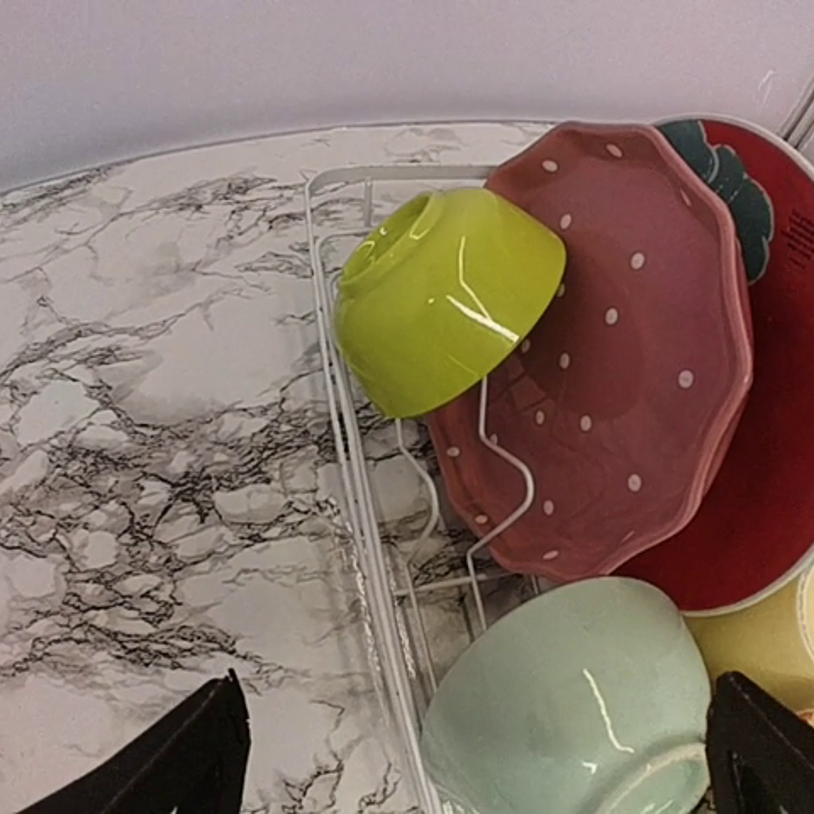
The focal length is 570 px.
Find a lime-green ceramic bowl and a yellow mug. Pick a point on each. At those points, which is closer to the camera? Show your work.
Lime-green ceramic bowl: at (450, 284), depth ~ 20.4 cm
Yellow mug: at (808, 643), depth ~ 17.6 cm
Compare the depths: 17.6 < 20.4
Closer: yellow mug
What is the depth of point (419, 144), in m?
0.468
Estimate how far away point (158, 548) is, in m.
0.266
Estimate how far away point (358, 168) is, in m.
0.429
